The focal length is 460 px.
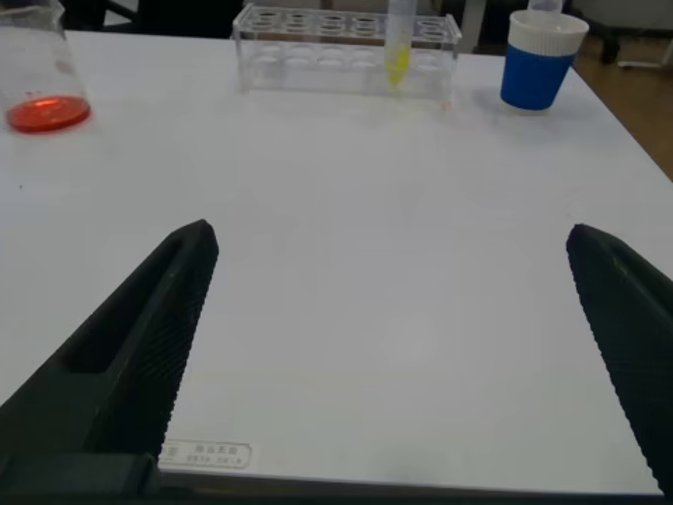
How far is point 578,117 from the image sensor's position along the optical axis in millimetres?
493

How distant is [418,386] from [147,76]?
489 millimetres

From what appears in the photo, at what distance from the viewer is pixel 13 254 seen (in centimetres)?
32.2

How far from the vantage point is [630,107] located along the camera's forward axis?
2.195 metres

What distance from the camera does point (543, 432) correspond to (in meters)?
0.231

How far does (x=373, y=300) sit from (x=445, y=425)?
0.092 metres

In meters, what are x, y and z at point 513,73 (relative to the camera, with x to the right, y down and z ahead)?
(0.190, -0.192, 0.479)

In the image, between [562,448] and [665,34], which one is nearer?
[562,448]

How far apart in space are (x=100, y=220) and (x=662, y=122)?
8.287 ft

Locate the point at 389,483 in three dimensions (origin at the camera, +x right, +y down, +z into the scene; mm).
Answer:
(25, 109, 213)

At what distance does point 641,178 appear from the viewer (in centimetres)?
40.6

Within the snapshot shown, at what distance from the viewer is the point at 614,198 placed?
1.259 feet

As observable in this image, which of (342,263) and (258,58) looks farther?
(258,58)

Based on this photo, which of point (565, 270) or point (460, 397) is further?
point (565, 270)

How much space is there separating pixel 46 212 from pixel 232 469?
258 millimetres

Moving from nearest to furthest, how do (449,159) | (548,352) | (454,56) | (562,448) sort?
1. (562,448)
2. (548,352)
3. (449,159)
4. (454,56)

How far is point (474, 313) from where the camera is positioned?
0.950 feet

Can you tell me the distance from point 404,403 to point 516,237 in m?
0.171

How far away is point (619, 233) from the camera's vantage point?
1.146 ft

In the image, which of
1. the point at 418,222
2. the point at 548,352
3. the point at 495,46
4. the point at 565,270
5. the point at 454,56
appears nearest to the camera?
the point at 548,352

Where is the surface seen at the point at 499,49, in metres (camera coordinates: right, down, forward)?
(1.050, -1.300, 2.871)

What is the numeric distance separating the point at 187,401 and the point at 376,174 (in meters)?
0.247

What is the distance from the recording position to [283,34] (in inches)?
20.69
